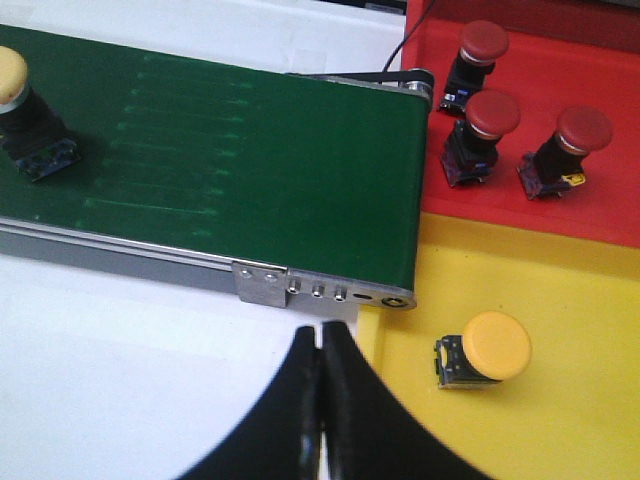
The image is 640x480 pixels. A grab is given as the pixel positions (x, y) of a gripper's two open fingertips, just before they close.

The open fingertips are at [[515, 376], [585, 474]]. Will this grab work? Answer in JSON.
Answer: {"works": false, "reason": "finger_hits_object"}

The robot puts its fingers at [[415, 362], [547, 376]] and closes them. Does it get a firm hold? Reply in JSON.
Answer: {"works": true}

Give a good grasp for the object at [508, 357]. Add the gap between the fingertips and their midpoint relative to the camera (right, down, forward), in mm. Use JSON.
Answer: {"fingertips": [[450, 312], [511, 401]], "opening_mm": 60, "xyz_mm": [98, 76, 298]}

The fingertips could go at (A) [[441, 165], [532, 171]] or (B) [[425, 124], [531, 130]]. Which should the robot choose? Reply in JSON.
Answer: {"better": "B", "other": "slips"}

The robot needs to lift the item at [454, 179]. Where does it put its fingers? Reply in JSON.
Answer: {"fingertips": [[442, 119], [516, 155]]}

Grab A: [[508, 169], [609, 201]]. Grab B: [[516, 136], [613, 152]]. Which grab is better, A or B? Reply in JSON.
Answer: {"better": "B", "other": "slips"}

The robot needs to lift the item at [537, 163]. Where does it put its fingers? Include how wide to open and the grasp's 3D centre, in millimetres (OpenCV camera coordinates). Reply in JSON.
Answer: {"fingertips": [[529, 129], [599, 177]], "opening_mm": 60, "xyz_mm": [182, -56, 366]}

